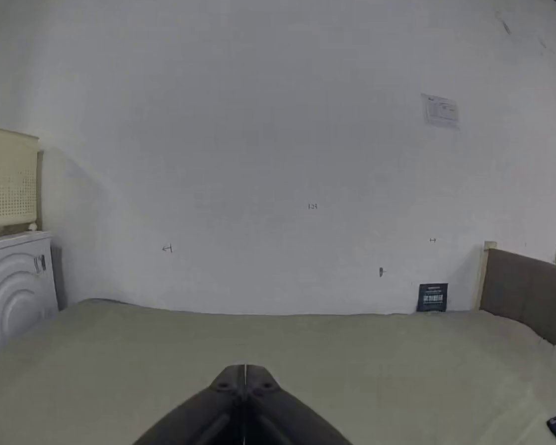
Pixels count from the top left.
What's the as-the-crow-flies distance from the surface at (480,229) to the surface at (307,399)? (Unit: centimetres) 126.8 centimetres
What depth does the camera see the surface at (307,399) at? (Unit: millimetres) 580 millimetres
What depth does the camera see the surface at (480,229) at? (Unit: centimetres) 125.8 centimetres
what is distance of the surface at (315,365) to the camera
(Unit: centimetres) 74.5 centimetres
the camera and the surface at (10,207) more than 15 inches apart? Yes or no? yes
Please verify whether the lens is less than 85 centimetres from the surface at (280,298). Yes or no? no
